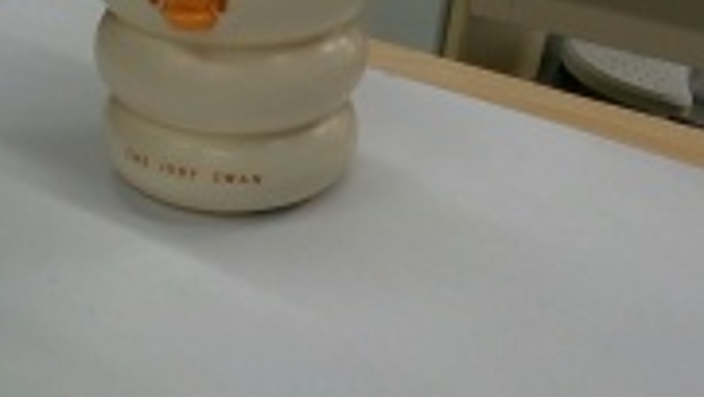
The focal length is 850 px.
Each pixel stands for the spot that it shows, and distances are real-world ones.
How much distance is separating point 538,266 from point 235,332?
116 mm

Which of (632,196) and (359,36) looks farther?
(632,196)

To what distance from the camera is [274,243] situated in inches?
12.14

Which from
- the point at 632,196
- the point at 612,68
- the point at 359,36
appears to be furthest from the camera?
the point at 612,68

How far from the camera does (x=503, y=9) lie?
1539mm

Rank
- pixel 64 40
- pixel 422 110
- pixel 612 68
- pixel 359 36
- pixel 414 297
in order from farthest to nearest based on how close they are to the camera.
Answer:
pixel 612 68, pixel 64 40, pixel 422 110, pixel 359 36, pixel 414 297

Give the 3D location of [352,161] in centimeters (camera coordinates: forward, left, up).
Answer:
(37.1, 0.1, 1.5)

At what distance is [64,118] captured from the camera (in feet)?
1.243

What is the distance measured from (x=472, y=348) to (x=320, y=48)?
11.5 centimetres

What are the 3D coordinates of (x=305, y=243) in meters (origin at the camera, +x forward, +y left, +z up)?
(0.310, 0.018, -0.017)

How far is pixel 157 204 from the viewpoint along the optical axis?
32.3 cm

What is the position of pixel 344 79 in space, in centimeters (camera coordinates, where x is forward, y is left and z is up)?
(31.3, 0.4, 4.2)

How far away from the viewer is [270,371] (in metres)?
0.248

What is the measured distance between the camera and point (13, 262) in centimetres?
28.1

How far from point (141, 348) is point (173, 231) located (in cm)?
6.7

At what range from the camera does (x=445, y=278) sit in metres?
0.300

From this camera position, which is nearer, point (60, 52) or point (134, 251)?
point (134, 251)

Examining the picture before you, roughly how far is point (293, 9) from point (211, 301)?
99 millimetres

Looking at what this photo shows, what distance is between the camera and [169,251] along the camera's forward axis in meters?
0.298

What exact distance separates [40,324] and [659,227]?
23.7 cm

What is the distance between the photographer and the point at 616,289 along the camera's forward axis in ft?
0.999

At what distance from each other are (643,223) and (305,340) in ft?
0.518

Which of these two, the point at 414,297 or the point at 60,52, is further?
the point at 60,52
